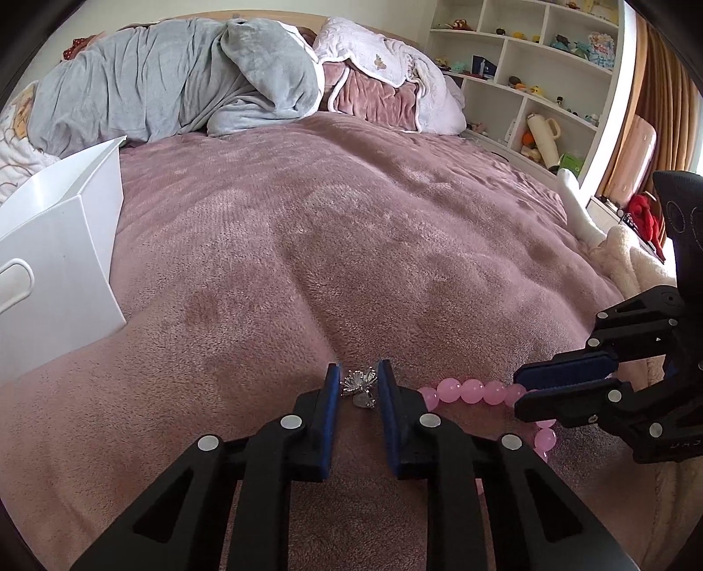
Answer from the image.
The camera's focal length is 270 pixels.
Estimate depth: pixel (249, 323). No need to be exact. 14cm.
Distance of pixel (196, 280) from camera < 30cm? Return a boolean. True
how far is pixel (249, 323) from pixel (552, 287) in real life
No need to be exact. 25cm.
